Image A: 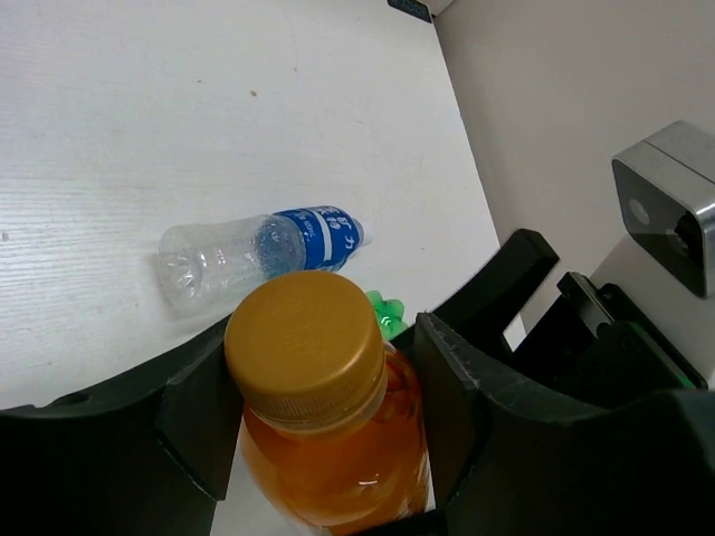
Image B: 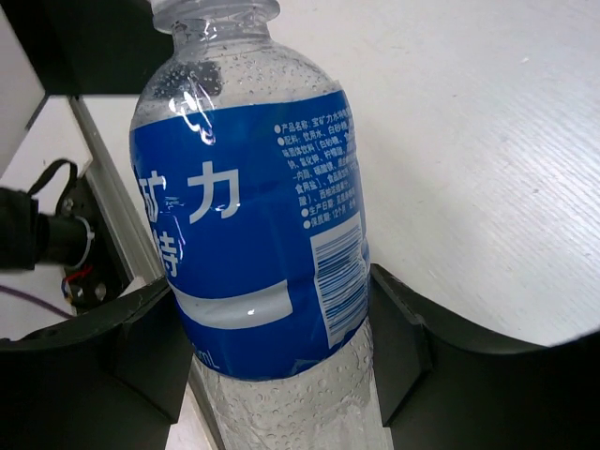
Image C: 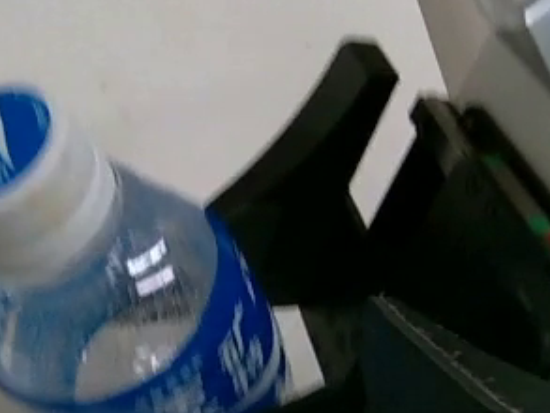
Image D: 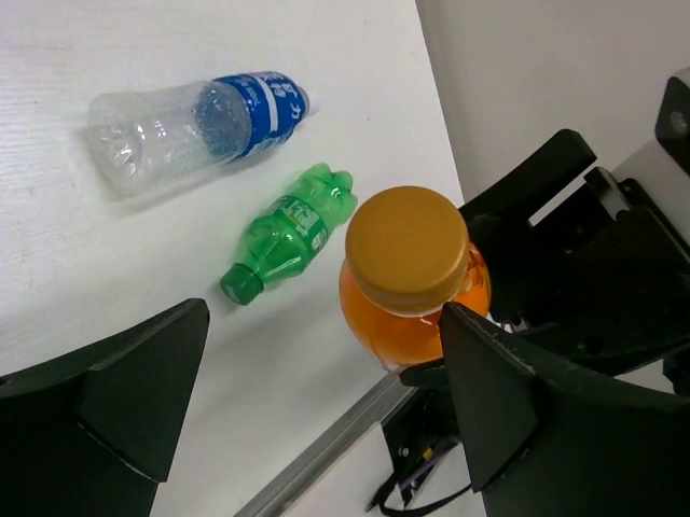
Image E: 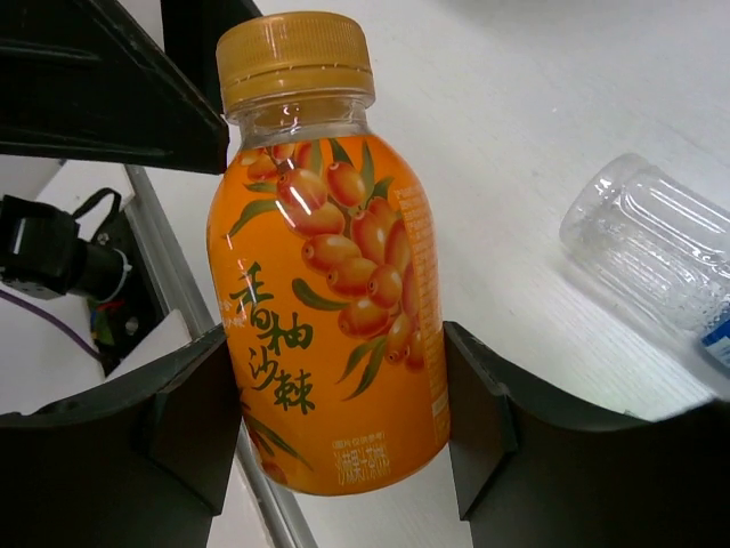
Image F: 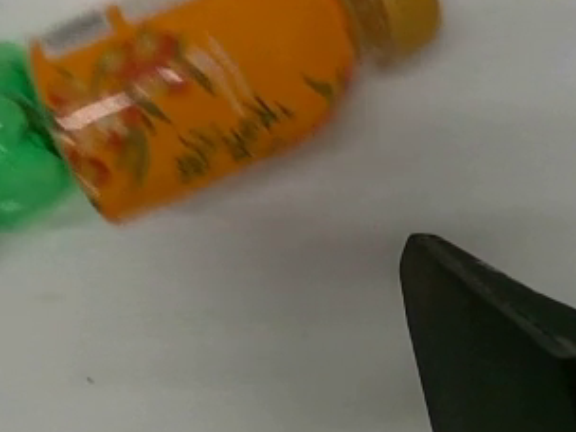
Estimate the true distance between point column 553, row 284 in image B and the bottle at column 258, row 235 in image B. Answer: 20.3 cm
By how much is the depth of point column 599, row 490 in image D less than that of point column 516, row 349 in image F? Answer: 3.6 cm
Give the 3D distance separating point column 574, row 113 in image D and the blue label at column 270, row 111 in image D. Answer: 44.8 cm
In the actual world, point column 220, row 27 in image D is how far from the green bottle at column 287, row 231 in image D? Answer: 19.4 cm
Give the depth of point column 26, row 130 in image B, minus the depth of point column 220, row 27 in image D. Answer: 25.9 cm
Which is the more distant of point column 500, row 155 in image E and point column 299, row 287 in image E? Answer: point column 500, row 155 in image E
